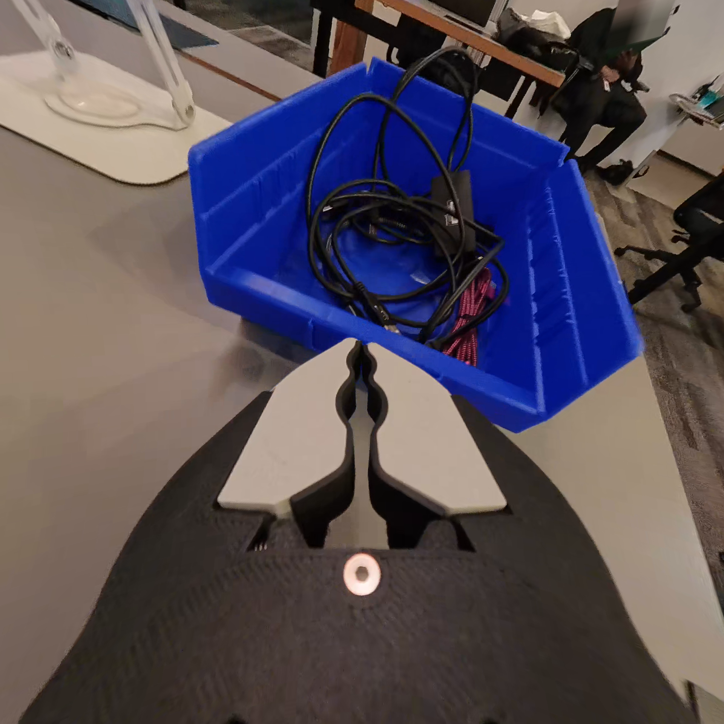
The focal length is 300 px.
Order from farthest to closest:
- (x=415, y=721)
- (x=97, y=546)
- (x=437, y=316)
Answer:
1. (x=437, y=316)
2. (x=97, y=546)
3. (x=415, y=721)

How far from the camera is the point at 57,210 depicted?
221mm

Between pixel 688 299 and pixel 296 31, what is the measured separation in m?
4.712

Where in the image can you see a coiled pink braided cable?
(474, 313)

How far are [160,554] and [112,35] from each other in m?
0.651

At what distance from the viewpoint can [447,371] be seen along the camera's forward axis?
0.166 meters

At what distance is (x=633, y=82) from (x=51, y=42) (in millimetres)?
4321

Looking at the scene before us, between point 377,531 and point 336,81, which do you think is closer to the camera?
point 377,531

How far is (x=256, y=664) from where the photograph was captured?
0.041m

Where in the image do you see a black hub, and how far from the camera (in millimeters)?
(454,207), 270 millimeters

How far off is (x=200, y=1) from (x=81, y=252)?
15.594ft

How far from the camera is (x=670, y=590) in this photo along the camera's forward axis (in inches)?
7.27

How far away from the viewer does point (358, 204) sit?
0.989 feet

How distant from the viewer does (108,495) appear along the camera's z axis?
139 millimetres

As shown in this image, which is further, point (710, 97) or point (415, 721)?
point (710, 97)

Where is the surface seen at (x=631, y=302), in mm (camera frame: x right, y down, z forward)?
(1732, -379, 1952)

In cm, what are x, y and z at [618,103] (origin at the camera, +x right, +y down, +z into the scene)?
(223.0, -224.6, 263.9)

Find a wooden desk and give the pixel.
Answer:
(470, 39)

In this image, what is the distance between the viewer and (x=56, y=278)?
0.192m

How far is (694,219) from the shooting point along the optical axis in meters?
2.033

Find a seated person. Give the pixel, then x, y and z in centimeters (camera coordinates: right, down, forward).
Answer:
(611, 86), at (217.5, -240.1, 264.8)

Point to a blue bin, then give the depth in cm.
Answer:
(250, 188), 17.2 cm
